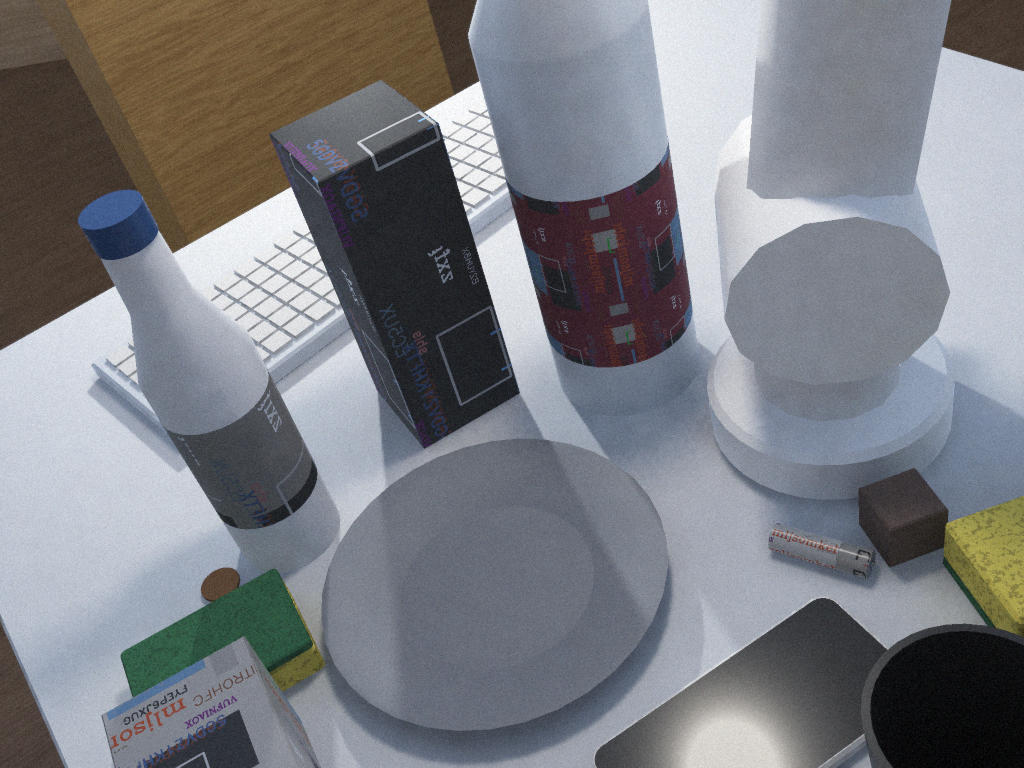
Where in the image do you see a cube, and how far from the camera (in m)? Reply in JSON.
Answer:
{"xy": [902, 517], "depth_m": 0.527}

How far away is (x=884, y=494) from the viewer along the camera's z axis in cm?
53.9

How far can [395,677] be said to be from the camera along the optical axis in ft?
1.792

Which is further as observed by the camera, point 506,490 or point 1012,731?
point 506,490

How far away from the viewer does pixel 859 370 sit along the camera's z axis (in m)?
0.527

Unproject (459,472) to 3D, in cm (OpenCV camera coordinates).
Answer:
(-3.0, 5.1, 63.6)

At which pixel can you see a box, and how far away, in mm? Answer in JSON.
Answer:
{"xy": [400, 257], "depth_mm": 593}

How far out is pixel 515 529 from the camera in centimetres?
60.9

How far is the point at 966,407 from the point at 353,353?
39.0cm

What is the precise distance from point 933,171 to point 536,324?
0.966ft

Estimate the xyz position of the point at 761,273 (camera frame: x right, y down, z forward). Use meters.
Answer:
(0.111, -0.049, 0.492)

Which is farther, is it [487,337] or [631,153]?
[487,337]

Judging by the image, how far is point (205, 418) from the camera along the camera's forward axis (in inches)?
21.47

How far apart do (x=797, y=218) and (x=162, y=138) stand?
5.309ft

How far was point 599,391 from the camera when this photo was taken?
0.649m

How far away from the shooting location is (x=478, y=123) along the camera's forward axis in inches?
36.00

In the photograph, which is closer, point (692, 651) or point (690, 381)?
point (692, 651)

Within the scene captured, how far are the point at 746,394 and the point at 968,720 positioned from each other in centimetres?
22.4

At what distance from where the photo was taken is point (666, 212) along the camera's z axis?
1.916 feet
